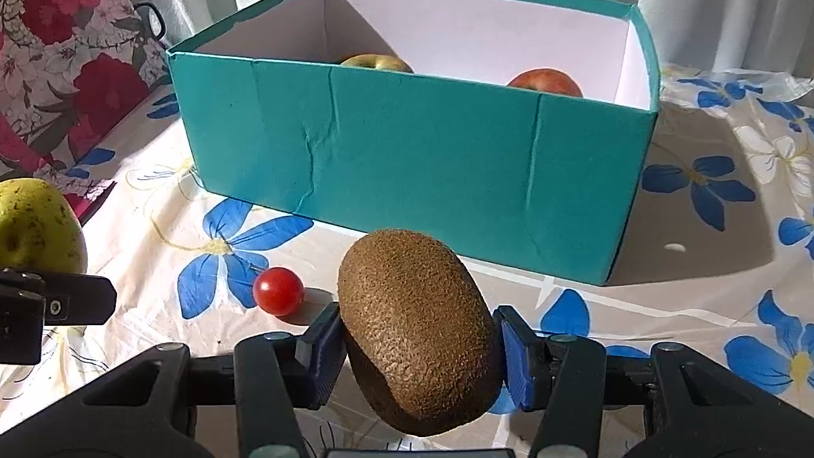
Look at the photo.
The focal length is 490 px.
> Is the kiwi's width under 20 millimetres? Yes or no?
No.
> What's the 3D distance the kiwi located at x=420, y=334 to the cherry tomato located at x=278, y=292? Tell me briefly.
They're about 146 millimetres apart.
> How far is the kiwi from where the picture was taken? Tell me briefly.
It's about 114 millimetres away.
